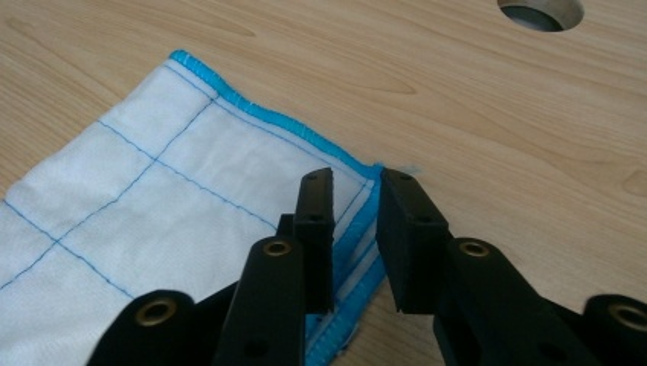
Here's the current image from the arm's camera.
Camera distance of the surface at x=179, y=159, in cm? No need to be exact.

Roughly 15 cm from the viewpoint.

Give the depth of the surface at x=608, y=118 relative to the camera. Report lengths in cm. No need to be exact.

Looks like 16 cm.

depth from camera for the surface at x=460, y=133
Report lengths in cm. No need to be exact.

Maybe 16 cm.

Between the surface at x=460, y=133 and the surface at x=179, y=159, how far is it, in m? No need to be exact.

approx 0.13 m

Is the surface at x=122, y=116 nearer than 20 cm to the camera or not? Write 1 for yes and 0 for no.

1

